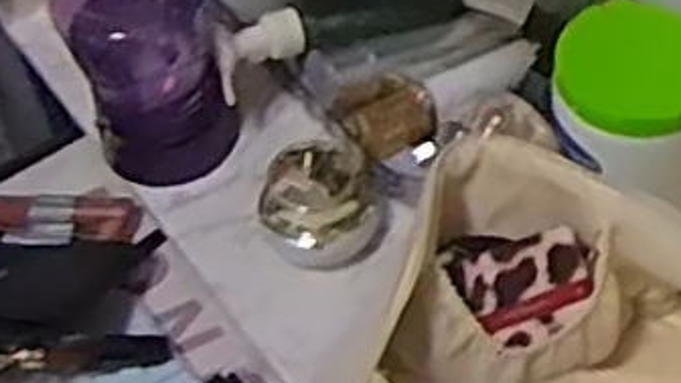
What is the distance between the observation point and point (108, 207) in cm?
82.6

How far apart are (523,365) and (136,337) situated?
9.28 inches

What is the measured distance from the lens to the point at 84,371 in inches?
29.32

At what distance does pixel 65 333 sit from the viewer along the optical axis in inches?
29.60

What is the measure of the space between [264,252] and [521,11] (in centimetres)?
20.9

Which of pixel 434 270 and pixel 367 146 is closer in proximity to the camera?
pixel 434 270

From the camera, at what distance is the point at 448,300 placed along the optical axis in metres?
0.65

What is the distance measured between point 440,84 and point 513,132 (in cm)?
7.9

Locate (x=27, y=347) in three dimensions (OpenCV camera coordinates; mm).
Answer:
(-181, 90, 746)

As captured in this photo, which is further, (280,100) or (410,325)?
(280,100)

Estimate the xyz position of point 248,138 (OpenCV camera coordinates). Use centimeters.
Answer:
(-5.8, -3.4, 81.4)

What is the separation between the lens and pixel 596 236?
2.121 feet

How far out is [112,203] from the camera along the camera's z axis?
0.83 m

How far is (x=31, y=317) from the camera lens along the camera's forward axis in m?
0.76

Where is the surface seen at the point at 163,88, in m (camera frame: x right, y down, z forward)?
(-0.107, -0.063, 0.778)

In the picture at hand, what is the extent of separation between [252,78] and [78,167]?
0.435 ft

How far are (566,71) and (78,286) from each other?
0.32 meters

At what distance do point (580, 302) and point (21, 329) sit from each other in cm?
32.8

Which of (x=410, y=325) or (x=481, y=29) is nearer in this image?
(x=410, y=325)

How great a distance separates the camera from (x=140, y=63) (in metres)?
0.76

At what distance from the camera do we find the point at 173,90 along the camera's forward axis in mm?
779
